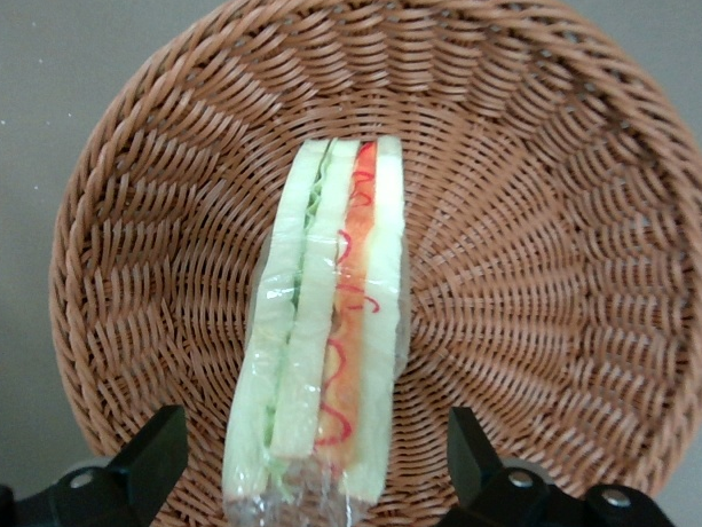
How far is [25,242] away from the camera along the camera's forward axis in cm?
24.6

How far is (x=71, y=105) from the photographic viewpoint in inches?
9.25

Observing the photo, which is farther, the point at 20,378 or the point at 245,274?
the point at 20,378

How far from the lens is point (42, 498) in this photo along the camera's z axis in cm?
10.3

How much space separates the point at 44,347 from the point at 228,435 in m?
0.189

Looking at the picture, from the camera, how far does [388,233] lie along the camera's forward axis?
0.167m

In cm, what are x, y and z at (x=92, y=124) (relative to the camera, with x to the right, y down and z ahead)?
(-13.7, -7.4, 23.6)

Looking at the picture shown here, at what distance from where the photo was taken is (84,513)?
9.2cm

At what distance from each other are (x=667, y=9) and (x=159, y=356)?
1.023 feet

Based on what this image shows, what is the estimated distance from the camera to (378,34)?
18.9 centimetres

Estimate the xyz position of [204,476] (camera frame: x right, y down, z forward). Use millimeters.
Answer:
(-77, 112, 232)

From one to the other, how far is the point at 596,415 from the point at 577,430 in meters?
0.012

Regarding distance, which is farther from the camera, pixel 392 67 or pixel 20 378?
pixel 20 378

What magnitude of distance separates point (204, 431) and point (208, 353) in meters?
0.043

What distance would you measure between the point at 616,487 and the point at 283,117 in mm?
195

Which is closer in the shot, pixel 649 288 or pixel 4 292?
pixel 649 288

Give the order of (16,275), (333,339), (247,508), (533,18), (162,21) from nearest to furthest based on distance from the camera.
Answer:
(247,508)
(333,339)
(533,18)
(162,21)
(16,275)

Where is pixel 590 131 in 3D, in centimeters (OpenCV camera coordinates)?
(10.3, -5.7, 19.1)

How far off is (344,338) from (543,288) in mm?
132

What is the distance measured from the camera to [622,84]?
0.172m

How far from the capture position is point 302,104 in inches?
8.53

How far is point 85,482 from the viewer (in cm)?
10.3

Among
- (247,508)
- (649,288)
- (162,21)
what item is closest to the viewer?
(247,508)
